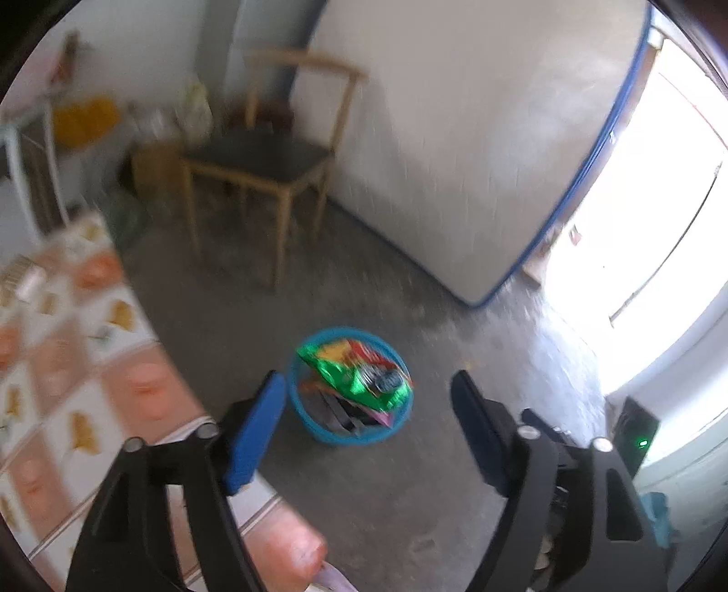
[INFO] which farther the spot at column 443, row 155 or the blue plastic basket at column 384, row 432: the spot at column 443, row 155
[INFO] closer to camera (the green snack bag at column 353, row 376 vs the spot at column 470, row 280): the green snack bag at column 353, row 376
[INFO] lens-to-spot at column 187, row 116 distance: 1025 millimeters
[INFO] the wooden chair at column 269, row 169 z distance from camera: 609 millimeters
[INFO] point-to-point distance the green snack bag at column 353, row 376–the blue plastic basket at column 384, row 432: 124 millimeters
